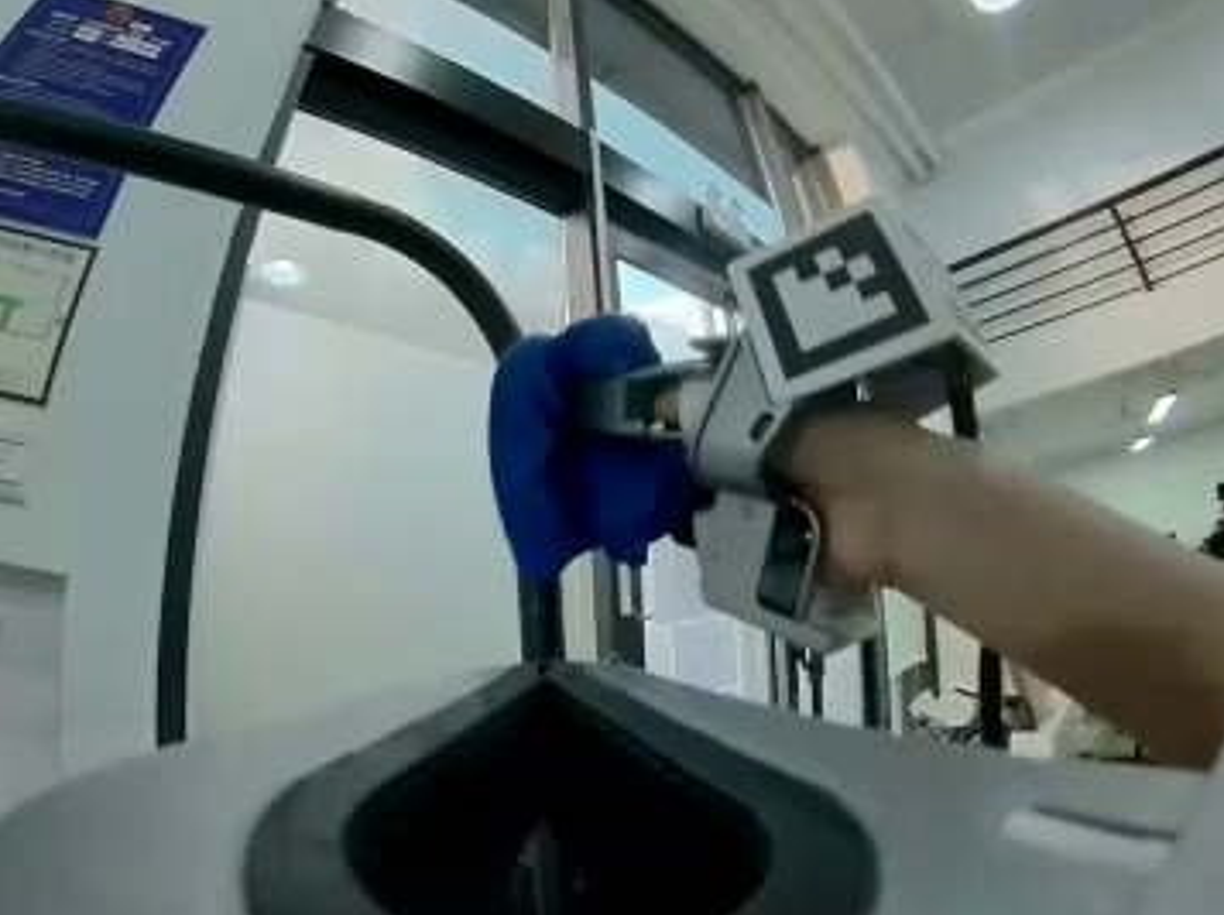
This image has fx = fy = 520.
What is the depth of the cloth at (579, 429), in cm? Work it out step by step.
Real size ≈ 12.1 cm
Opposite edges: (549, 337), (624, 564)
Apparent size = √((624 - 549)² + (564 - 337)²) = 239 px
Distance from the camera = focal length · real size / apparent size = 520 · 12.1 / 239 = 26.3 cm
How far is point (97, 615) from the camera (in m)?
0.44
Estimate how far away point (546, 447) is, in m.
0.26
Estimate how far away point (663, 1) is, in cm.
256.6
